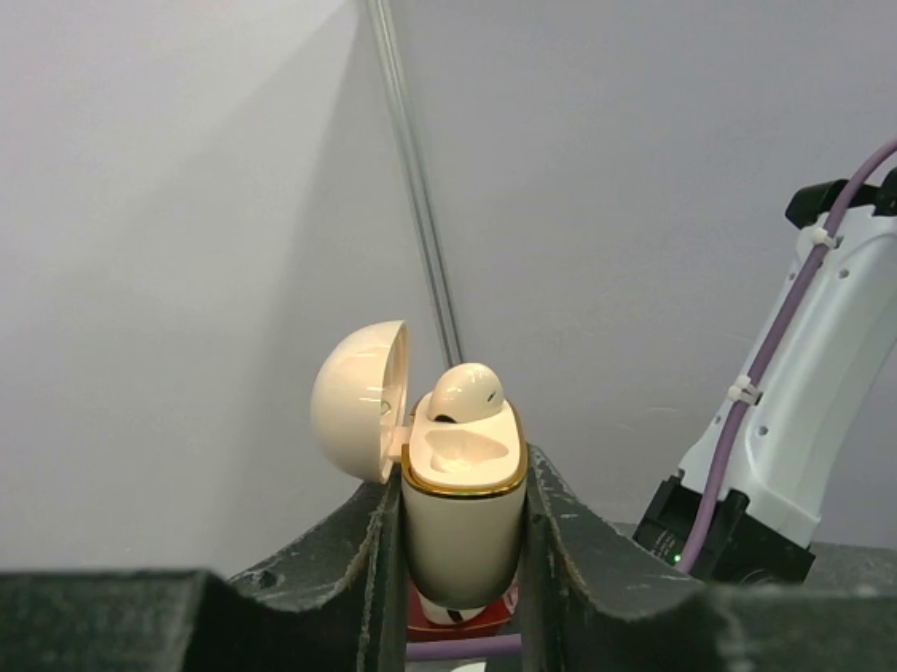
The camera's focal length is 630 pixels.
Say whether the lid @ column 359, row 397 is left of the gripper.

Yes.

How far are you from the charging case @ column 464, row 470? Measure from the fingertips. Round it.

Around 0.03 metres.

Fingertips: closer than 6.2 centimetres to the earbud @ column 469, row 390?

Yes.

